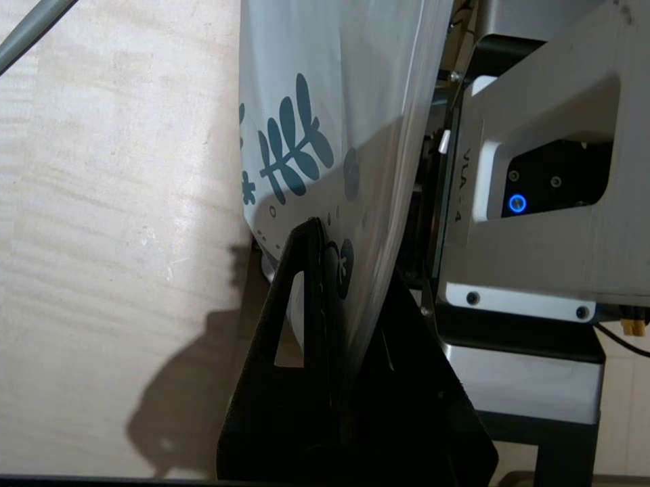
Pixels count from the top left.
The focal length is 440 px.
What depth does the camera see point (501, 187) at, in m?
0.356m
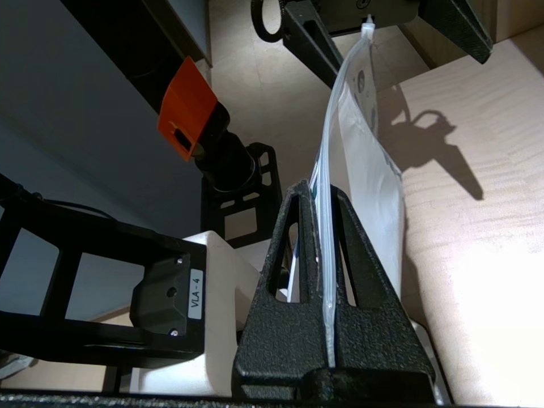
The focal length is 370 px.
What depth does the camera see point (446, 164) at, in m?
0.407m
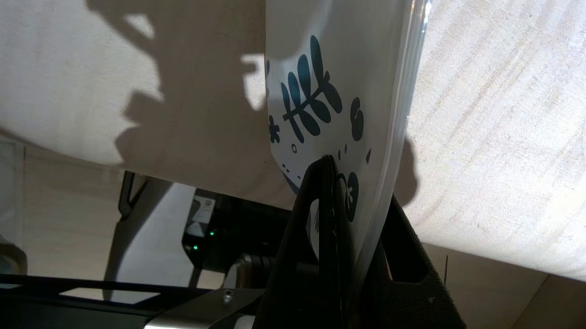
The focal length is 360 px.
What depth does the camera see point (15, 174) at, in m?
0.894m
